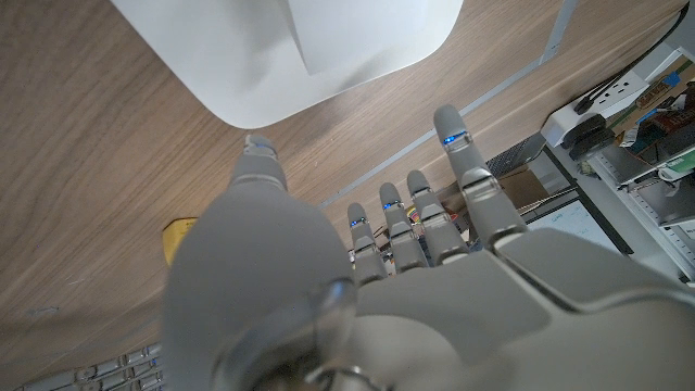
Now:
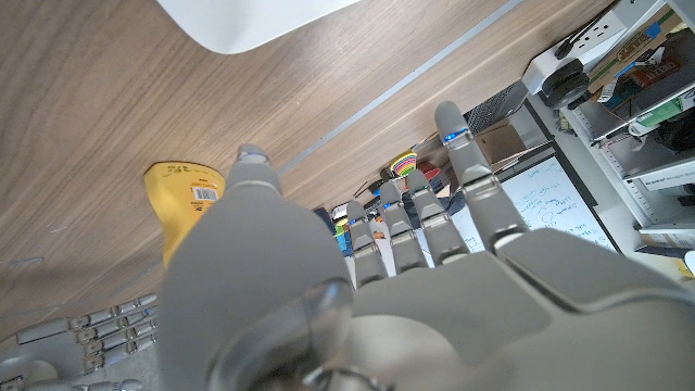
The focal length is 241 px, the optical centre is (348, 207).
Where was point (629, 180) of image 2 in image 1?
[667, 227]
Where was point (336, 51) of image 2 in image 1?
[354, 117]
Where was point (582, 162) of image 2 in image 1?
[611, 207]
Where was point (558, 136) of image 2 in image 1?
[581, 179]
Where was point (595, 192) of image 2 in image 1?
[629, 239]
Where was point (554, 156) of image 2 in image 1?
[578, 200]
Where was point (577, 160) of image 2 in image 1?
[604, 205]
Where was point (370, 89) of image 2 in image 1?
[388, 147]
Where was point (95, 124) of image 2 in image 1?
[122, 189]
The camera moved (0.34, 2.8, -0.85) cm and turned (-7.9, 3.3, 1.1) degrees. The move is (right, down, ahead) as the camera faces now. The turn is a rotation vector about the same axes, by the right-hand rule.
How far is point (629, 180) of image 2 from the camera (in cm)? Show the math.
In image 1: (667, 227)
Lens distortion: small
Corrected for the turn = (667, 227) rotated by (7.9, -3.3, -1.1) degrees = (631, 188)
Parallax in y = 188 - 180 = 8 px, too small to triangulate
Estimated depth: about 164.0 cm
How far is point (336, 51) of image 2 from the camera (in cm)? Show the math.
In image 1: (354, 117)
Lens distortion: small, but non-square pixels can throw off triangulation
Estimated depth: about 26.6 cm
